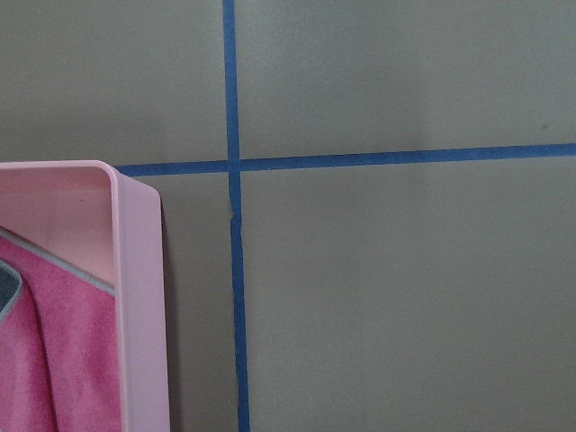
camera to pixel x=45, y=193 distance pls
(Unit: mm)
363
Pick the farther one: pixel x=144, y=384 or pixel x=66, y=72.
pixel x=66, y=72
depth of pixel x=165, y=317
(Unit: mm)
362
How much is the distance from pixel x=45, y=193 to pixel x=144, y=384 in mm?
189
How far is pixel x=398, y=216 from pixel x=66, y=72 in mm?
315
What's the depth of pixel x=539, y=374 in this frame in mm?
352
